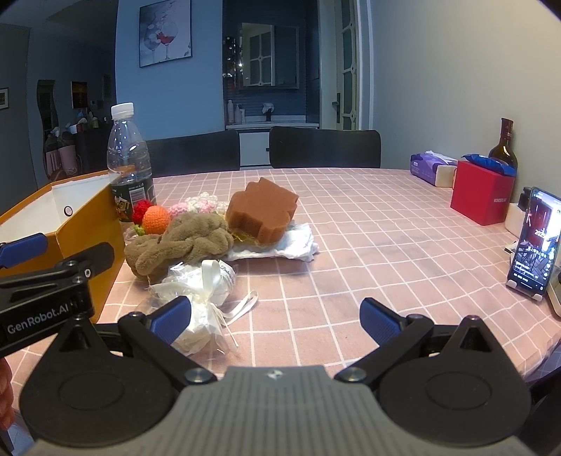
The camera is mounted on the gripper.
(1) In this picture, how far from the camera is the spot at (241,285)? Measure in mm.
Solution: 312 millimetres
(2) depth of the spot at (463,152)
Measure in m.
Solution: 0.668 metres
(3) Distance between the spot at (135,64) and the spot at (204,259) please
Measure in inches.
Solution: 87.9 inches
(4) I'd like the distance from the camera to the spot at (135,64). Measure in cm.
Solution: 157.9 centimetres
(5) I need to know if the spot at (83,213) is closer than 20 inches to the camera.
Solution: yes
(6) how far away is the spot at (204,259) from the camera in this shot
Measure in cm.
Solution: 26.7 centimetres
